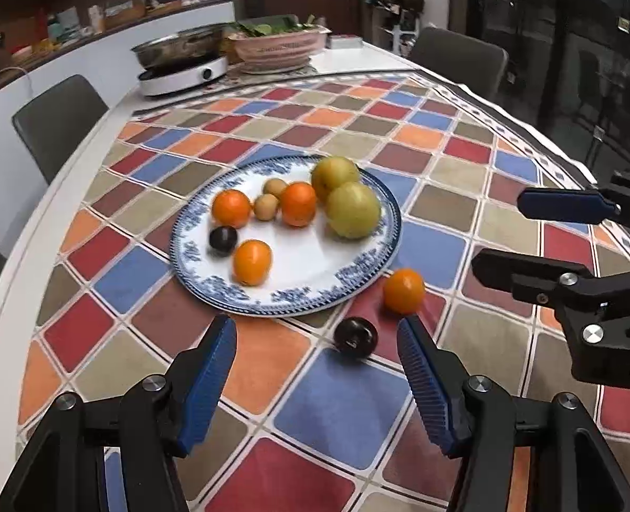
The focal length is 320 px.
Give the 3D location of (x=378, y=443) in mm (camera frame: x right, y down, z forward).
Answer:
(38, 115, 171)

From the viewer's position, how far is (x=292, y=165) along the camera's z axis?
0.367 meters

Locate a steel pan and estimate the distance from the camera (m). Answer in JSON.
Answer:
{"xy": [182, 46], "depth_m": 0.592}

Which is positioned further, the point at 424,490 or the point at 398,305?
the point at 398,305

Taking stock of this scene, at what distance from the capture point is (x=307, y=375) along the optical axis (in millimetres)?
207

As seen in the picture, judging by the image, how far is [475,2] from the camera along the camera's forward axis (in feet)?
4.191

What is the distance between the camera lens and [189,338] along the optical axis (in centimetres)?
22.9

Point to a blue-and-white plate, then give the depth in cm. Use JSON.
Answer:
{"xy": [195, 260], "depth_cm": 27.1}

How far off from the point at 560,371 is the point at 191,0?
2.294m

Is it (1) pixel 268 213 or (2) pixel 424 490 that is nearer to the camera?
(2) pixel 424 490

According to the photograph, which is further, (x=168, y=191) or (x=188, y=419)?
(x=168, y=191)

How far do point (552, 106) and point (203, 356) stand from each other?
5.456 feet

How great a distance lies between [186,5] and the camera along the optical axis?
1.398 m

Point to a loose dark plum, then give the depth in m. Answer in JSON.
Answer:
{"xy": [355, 337], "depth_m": 0.199}

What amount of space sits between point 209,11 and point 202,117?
1.464 metres

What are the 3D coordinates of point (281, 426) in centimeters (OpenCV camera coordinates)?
(-2.1, 10.8, 18.2)

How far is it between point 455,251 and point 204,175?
310mm

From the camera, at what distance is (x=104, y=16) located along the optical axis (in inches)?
48.78

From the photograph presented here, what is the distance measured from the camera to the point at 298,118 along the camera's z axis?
19.32 inches

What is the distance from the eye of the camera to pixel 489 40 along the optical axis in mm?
1350
